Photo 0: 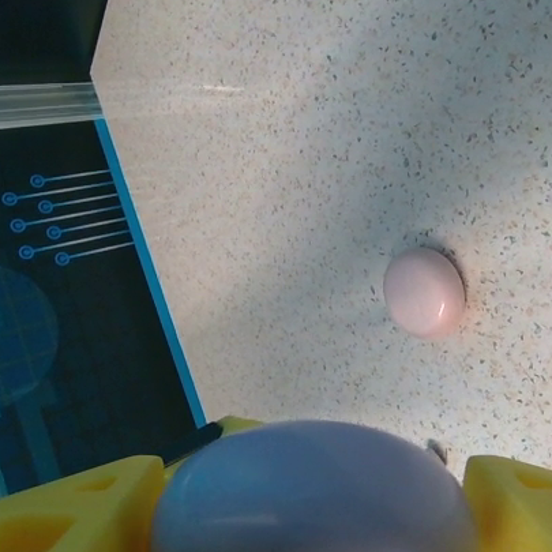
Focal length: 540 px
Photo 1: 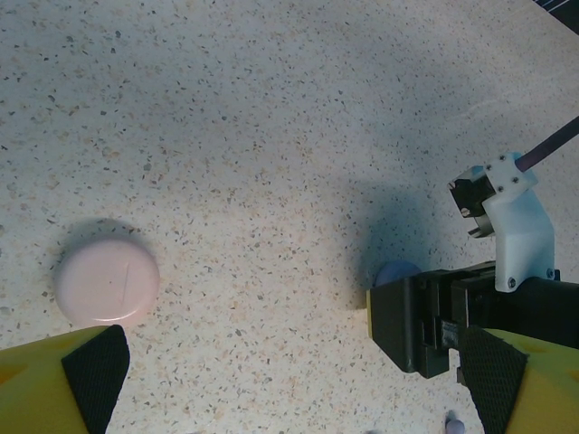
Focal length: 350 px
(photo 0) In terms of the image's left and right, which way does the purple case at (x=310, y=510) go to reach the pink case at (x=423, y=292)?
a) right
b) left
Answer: a
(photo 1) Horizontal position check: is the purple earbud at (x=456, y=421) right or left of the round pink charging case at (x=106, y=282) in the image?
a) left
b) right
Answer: b
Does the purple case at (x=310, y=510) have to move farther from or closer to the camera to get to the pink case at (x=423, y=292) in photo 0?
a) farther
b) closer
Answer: a
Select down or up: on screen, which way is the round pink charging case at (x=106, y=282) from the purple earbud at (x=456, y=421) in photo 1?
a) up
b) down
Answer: a
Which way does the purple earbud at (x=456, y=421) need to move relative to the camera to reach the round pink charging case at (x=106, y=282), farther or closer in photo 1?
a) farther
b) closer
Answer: b
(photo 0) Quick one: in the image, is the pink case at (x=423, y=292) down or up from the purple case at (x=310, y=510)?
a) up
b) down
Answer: a
